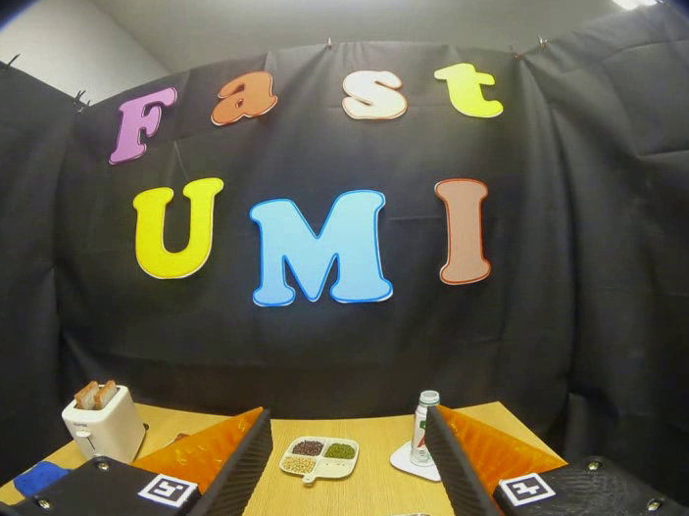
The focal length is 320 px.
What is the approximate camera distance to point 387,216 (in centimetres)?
76.2

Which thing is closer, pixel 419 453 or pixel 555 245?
pixel 419 453

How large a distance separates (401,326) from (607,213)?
2.165ft

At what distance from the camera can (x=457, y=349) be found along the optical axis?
0.75m

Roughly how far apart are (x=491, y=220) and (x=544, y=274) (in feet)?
0.74

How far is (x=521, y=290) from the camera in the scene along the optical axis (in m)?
0.75

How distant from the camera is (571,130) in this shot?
681mm

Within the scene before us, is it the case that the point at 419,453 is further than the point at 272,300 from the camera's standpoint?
No

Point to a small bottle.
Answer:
(422,429)

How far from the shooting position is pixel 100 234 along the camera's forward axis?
2.489 ft

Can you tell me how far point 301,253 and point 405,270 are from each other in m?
0.25

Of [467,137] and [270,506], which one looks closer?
[270,506]

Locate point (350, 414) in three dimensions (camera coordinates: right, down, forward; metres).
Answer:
(0.012, 0.469, 0.732)

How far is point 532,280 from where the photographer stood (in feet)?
2.43

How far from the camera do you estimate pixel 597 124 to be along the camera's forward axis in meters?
0.59

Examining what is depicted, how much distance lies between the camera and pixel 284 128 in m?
0.78

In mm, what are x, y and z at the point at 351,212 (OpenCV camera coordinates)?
(16, -126, 761)

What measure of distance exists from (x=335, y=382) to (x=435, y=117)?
865 mm

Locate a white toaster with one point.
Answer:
(105,429)
